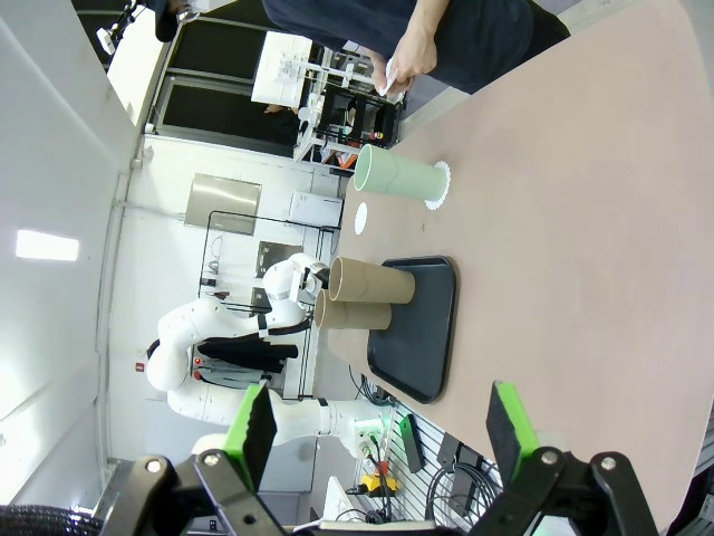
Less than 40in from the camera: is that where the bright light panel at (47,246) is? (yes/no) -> no
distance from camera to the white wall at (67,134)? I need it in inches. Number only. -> 93.1
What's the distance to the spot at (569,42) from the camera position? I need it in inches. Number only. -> 17.0
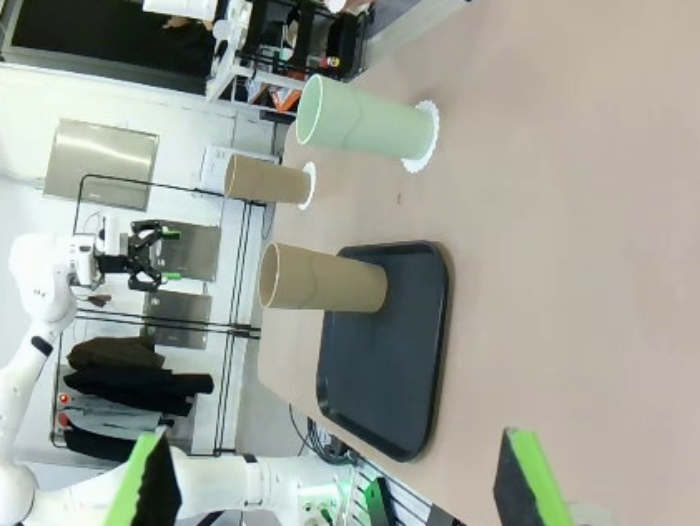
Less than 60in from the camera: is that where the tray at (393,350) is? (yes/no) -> yes
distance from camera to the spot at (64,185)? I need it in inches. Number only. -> 163.6
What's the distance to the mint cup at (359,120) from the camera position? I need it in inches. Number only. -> 27.3
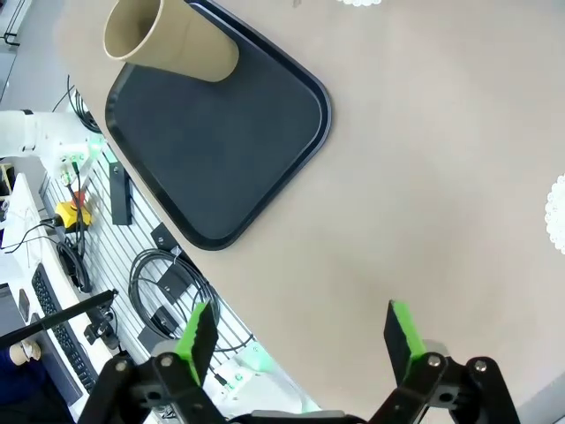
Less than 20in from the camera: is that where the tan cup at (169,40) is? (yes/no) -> yes
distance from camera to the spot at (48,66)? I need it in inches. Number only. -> 68.0
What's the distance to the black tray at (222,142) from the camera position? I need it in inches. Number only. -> 15.4
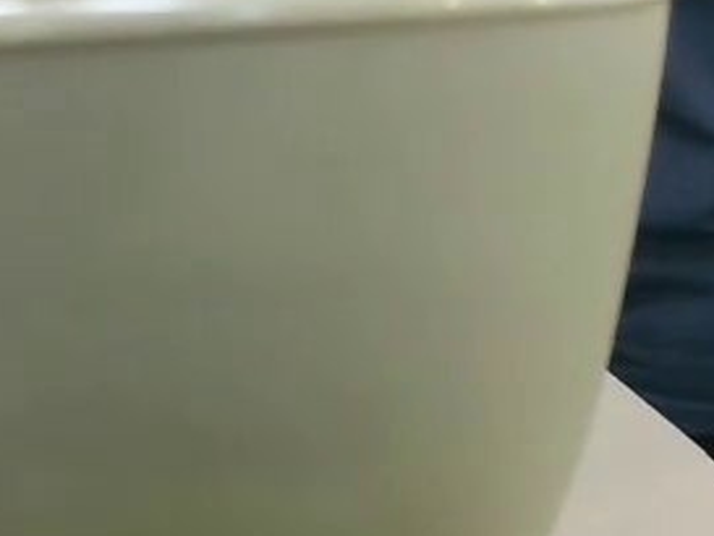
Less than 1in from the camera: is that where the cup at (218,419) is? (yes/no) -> no
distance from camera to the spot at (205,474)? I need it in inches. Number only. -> 2.4
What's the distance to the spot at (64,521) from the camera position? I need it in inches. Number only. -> 2.4
